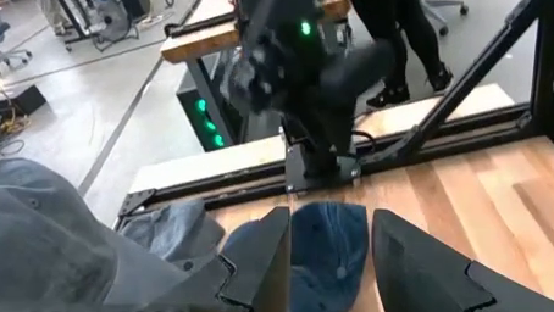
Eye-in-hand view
Estimate the real-world distance between point [505, 43] and point [73, 180]. [meters] Return JSON.
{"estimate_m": 2.707}

Please tell me whether point [175, 40] or point [327, 273] is farther from the camera. Return JSON.
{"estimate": "point [175, 40]"}

Camera-to-point [505, 43] range? [meters] Return JSON.
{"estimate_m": 0.537}

What's the depth of point [281, 34] in this frame? [meters] Return JSON.
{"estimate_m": 0.351}

